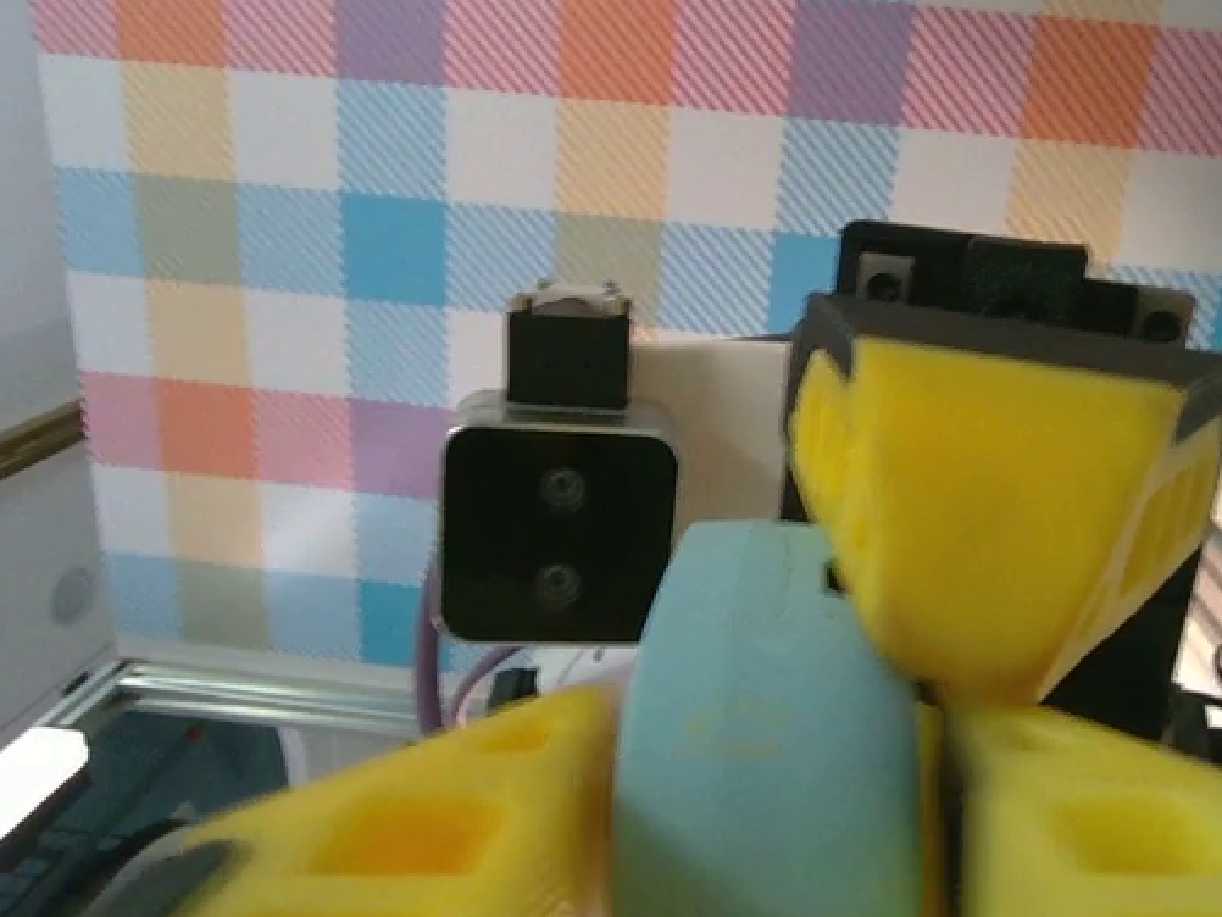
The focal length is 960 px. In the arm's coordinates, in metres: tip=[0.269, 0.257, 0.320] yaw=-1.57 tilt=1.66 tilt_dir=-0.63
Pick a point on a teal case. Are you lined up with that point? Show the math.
Teal case: pixel (764, 830)
Spot straight below the gripper: right of the image
Error right in the image ≈ -0.003 m
Error up in the image ≈ -0.019 m
Image right, in the arm's axes = (cos(yaw), sin(yaw)) = (cos(-1.57), sin(-1.57)) = (0.001, -1.000)
Image up, in the arm's axes = (-sin(yaw), cos(yaw)) = (1.000, 0.001)
Move = error right × image right + error up × image up = -0.003 × (0.001, -1.000) + (-0.019) × (1.000, 0.001) = (-0.019, 0.003) m
Target = tip + move = (0.269, 0.257) + (-0.019, 0.003) = (0.250, 0.260) m
Length of the move = √((-0.019)² + 0.003²) = 0.019 m
Lined up (within 0.02 m)? 0.019 < 0.02, so yes
